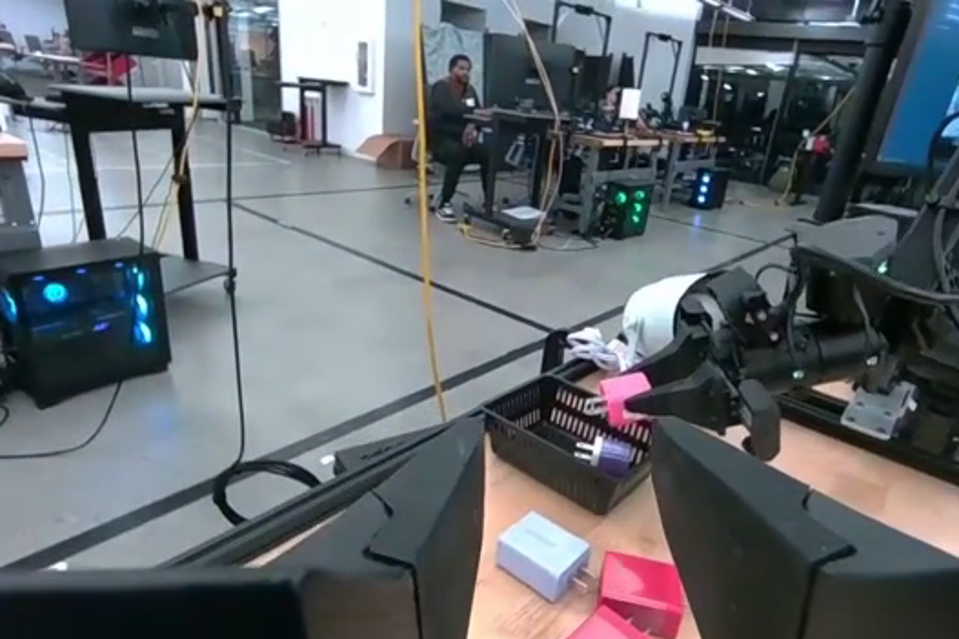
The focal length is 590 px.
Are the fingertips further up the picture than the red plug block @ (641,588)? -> yes
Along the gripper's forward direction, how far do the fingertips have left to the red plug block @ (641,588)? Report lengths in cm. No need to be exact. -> around 22 centimetres
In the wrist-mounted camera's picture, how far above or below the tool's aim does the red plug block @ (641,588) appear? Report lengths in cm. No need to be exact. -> 25 centimetres down
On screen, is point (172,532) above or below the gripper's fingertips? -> below
